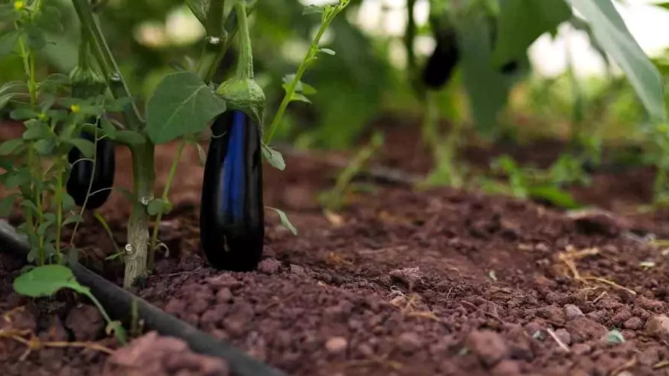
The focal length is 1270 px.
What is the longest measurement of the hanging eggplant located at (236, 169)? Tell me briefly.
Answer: Estimated 8.3 in.
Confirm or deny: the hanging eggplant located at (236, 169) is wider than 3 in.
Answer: No
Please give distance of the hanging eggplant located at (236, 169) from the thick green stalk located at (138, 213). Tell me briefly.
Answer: Looks like 3.8 in.
